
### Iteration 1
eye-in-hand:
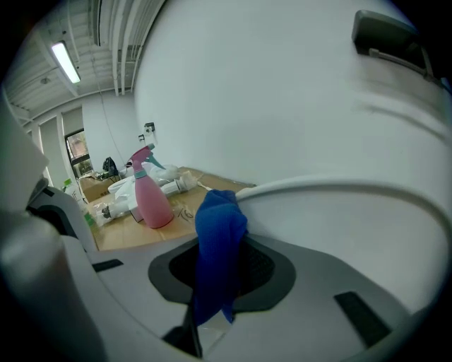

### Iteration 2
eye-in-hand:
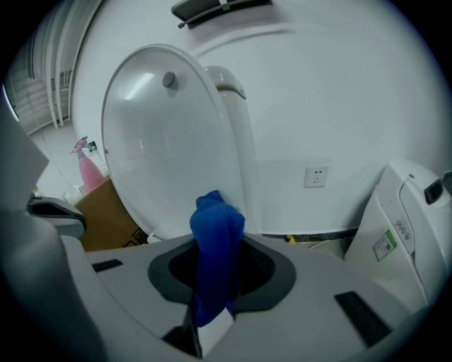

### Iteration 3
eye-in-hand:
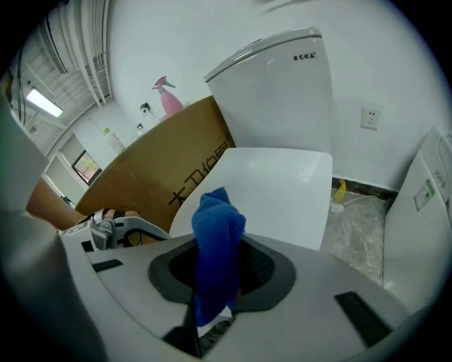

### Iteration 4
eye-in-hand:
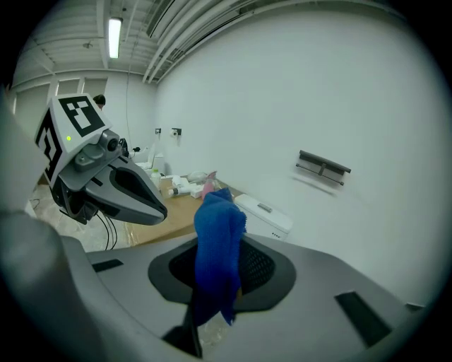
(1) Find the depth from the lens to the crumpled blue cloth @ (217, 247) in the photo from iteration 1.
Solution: About 0.069 metres
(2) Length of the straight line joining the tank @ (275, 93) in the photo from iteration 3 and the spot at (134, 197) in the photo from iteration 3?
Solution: About 0.474 metres
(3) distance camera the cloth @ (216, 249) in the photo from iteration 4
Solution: About 0.071 metres
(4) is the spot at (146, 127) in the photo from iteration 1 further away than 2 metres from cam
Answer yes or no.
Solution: No
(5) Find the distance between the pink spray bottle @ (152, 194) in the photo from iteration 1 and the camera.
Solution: About 0.234 metres
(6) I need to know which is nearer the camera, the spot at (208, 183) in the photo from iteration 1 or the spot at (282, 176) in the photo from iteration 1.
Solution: The spot at (282, 176) in the photo from iteration 1
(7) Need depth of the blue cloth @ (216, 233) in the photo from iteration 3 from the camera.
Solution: About 0.074 metres
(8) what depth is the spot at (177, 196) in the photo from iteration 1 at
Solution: About 0.388 metres
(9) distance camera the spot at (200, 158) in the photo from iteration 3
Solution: About 0.393 metres
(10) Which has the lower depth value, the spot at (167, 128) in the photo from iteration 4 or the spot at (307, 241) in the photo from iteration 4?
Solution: The spot at (307, 241) in the photo from iteration 4
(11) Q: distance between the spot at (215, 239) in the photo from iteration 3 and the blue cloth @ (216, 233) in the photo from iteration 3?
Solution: About 0.004 metres
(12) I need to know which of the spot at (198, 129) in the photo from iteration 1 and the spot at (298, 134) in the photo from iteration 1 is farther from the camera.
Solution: The spot at (198, 129) in the photo from iteration 1
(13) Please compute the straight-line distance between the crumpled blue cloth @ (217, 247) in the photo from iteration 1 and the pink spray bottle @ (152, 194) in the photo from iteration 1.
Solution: About 0.244 metres
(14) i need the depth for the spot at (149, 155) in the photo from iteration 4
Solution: About 1.763 metres
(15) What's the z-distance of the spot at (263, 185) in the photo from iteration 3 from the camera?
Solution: About 0.249 metres
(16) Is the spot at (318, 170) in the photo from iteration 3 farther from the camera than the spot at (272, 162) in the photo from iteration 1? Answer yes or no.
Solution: No
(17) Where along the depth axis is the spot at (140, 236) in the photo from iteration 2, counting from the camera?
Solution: About 0.299 metres
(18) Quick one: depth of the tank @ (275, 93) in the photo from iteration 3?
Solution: About 0.210 metres
